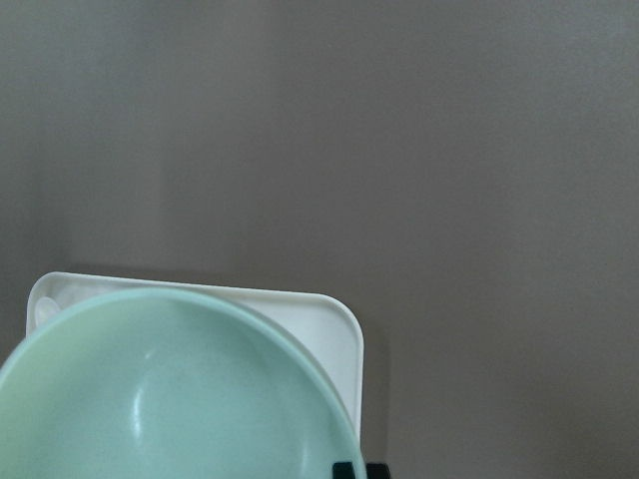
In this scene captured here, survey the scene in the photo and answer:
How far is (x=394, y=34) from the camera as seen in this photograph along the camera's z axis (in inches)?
12.78

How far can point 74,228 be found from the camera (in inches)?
16.15

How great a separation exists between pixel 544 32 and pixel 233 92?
0.224 metres

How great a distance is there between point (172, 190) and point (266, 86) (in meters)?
0.114

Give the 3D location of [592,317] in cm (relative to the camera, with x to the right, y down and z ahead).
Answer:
(16.6, 4.9, 28.2)

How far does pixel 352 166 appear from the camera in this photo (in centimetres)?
33.2

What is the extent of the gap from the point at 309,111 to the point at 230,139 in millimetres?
68

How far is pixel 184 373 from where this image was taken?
0.194 meters

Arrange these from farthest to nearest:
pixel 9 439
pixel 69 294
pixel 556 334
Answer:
1. pixel 69 294
2. pixel 556 334
3. pixel 9 439

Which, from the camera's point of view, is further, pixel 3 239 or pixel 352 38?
pixel 3 239

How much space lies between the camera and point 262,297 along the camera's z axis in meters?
0.349

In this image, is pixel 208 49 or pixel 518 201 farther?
pixel 208 49

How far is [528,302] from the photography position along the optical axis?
0.964ft

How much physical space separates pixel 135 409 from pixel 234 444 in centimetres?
4.4

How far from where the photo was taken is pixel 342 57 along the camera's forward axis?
33.6 cm

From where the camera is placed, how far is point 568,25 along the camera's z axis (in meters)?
0.290

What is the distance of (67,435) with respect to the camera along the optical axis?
186 mm

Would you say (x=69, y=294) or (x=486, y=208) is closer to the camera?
(x=486, y=208)

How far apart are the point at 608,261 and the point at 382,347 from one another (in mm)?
151

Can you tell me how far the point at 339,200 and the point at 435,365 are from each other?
0.132m

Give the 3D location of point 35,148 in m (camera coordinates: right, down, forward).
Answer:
(-0.265, -0.083, 0.428)

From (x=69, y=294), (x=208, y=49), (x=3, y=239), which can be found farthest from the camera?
(x=3, y=239)

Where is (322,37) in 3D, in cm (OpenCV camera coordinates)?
(0.2, -14.9, 34.1)
